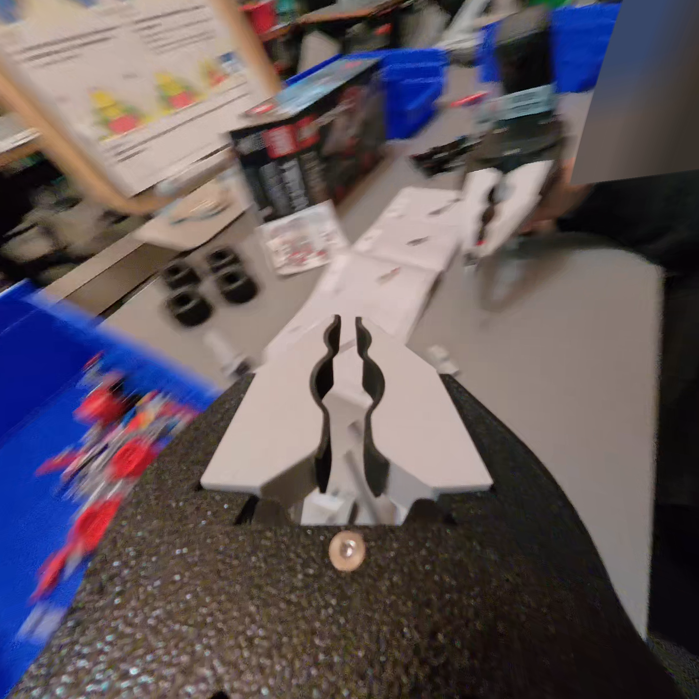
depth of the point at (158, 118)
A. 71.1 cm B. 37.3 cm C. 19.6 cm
B
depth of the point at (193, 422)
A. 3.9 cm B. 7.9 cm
B
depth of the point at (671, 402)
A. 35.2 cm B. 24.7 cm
B
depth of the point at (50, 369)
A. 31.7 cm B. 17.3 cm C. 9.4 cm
A
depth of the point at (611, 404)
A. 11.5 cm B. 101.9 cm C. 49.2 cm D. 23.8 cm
D
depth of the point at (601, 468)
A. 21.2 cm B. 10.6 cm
A
